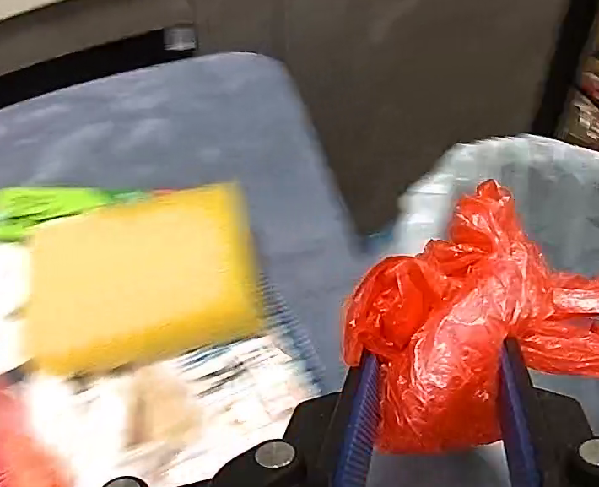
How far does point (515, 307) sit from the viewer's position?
124 millimetres

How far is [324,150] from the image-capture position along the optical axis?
34.66 inches

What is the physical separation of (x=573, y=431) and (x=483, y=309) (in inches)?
1.90

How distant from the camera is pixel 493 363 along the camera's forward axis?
0.388 ft

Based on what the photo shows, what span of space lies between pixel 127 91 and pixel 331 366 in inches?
12.51

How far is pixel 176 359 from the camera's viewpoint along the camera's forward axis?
0.25 metres

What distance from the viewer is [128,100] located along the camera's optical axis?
1.414 ft

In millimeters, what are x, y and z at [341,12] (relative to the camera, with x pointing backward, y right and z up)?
(-688, 47, 327)

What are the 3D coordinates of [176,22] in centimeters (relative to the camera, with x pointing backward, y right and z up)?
(-63.8, -17.7, 28.5)

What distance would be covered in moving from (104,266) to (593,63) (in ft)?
3.31

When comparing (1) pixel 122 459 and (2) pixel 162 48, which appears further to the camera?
(2) pixel 162 48

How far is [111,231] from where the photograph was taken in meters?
0.26

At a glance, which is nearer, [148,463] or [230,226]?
[148,463]

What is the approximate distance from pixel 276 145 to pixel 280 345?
0.17 metres

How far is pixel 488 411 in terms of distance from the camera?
0.12 meters

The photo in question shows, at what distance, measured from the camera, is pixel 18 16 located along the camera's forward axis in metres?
0.55

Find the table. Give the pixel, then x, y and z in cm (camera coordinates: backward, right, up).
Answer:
(181, 112), at (-41.3, -10.0, 10.4)

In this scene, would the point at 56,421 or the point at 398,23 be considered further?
the point at 398,23
